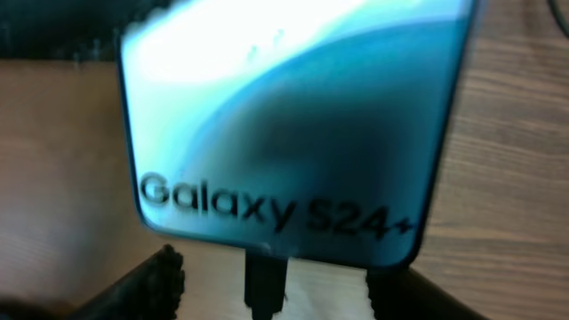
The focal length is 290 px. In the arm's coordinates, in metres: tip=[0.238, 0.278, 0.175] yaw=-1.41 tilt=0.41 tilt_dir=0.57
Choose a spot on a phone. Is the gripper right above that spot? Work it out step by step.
Phone: pixel (287, 93)
Where the gripper would land: (316, 185)
Error right in the picture ≈ 0.007 m, after correcting for the viewing angle (in raw pixels, the point is left of the landing spot)
Error up in the picture ≈ 0.051 m
Picture right, in the arm's axes = (cos(yaw), sin(yaw)) = (cos(-1.41), sin(-1.41)) = (0.160, -0.987)
Picture up, in the arm's axes = (-sin(yaw), cos(yaw)) = (0.987, 0.160)
Move = error right × picture right + error up × picture up = 0.007 × (0.160, -0.987) + 0.051 × (0.987, 0.160) = (0.051, 0.001) m
New position = tip + move = (0.238, 0.278) + (0.051, 0.001) = (0.289, 0.279) m
Distance to move = √(0.051² + 0.001²) = 0.051 m
Lined up (within 0.02 m)? 0.051 ≥ 0.02, so no
